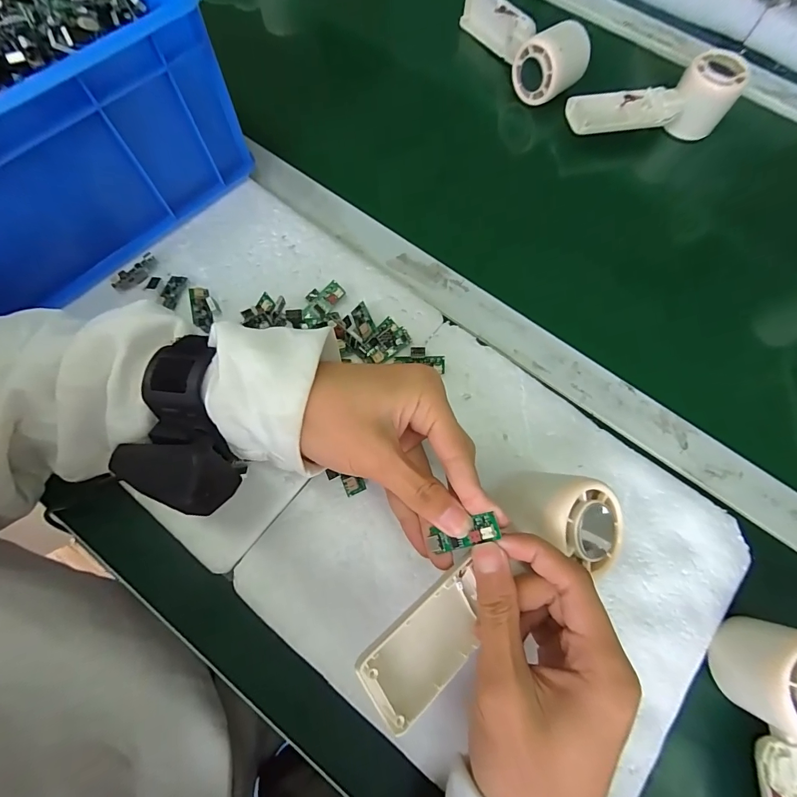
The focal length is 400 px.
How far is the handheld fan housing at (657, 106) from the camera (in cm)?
40.0
